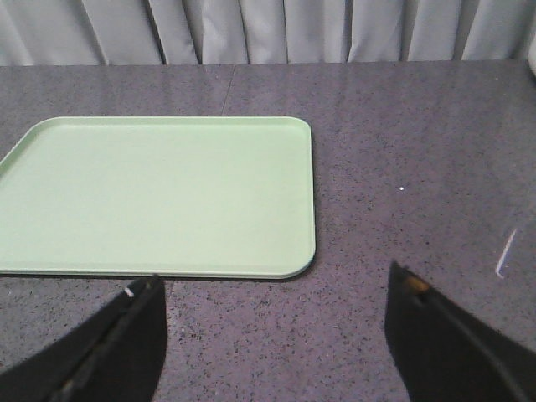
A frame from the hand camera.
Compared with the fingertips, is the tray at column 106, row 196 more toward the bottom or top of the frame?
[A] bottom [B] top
B
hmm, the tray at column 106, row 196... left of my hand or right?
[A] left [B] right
A
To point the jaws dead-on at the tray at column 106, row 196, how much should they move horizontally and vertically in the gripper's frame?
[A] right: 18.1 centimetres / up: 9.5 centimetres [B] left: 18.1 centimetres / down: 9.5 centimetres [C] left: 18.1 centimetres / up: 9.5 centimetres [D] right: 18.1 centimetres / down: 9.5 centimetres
B
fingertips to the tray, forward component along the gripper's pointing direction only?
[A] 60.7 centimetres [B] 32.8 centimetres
B
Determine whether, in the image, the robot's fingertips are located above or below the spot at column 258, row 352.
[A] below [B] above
B
